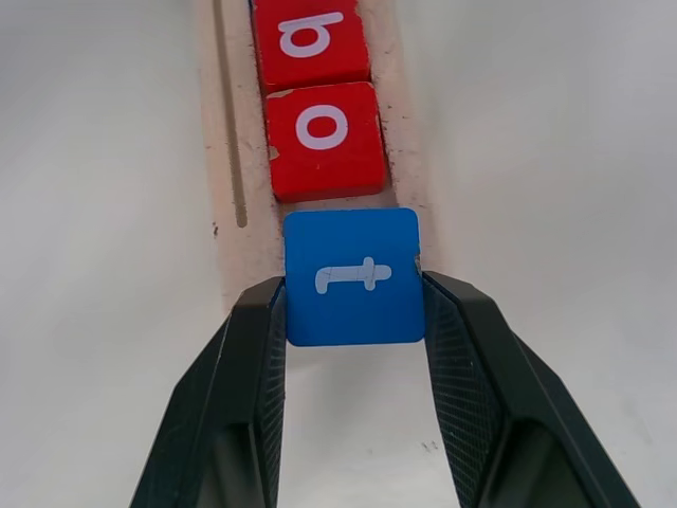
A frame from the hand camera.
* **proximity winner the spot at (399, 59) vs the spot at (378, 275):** the spot at (378, 275)
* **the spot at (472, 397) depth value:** 6.7 cm
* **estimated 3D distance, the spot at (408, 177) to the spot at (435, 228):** 1.7 cm
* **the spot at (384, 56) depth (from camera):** 12.3 cm
